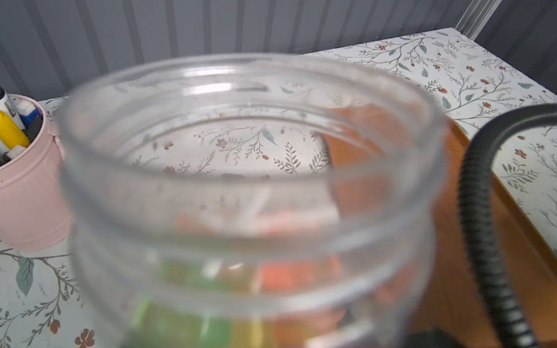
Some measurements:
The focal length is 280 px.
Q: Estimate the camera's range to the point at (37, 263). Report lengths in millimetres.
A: 264 mm
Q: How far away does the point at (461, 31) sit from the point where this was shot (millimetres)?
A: 730 mm
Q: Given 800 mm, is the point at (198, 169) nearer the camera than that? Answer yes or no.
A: yes
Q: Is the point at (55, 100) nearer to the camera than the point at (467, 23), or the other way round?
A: the point at (55, 100)
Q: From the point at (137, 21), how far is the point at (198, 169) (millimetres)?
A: 226 mm
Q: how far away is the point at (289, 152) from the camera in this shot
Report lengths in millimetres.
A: 399 mm
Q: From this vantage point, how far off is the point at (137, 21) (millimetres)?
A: 373 mm
